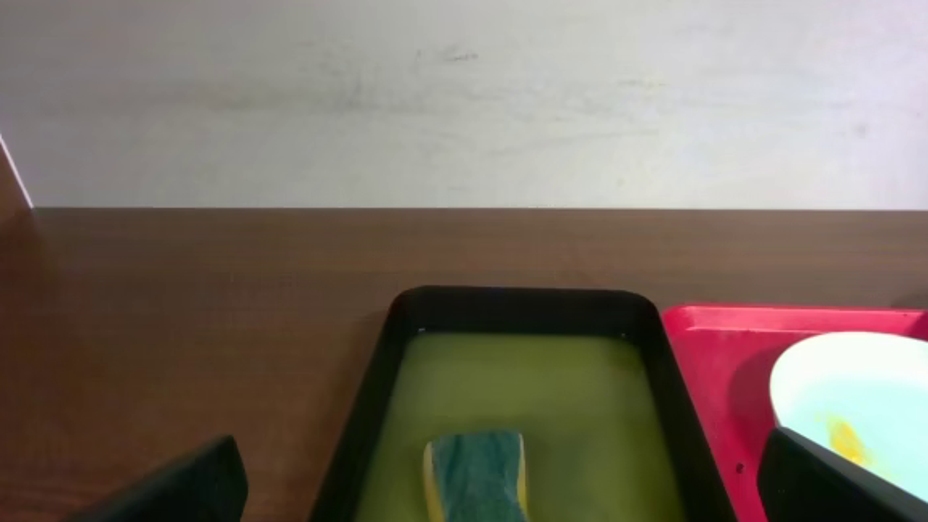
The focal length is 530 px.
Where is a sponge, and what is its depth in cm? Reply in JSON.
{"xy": [474, 461], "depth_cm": 27.3}
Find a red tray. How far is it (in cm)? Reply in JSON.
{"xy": [727, 339], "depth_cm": 40.4}
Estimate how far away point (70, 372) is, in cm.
37.7
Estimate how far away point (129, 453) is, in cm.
31.4
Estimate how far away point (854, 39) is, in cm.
54.9
